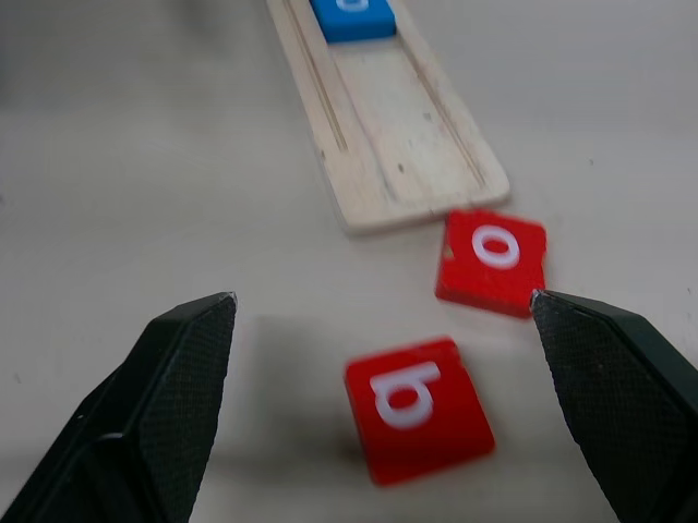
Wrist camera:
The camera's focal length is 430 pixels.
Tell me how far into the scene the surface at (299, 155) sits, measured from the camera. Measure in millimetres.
151 millimetres
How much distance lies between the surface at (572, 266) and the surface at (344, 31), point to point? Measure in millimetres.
131 millimetres
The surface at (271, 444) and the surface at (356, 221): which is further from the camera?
the surface at (356, 221)
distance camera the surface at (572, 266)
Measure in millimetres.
132 millimetres
